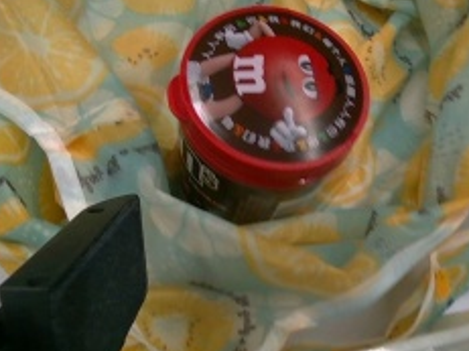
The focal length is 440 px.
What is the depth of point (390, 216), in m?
0.172
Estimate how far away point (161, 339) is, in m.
0.158
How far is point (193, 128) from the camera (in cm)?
13.5
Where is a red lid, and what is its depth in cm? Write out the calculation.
Location: (269, 90)
Edges: (186, 55), (355, 139)
Size in the image = sqrt((355 - 186)^2 + (139 - 55)^2) = 189 px
True size ≈ 6.0 cm
Distance from the camera = focal length * true size / size in the image = 440 * 6.0 / 189 = 14.0 cm
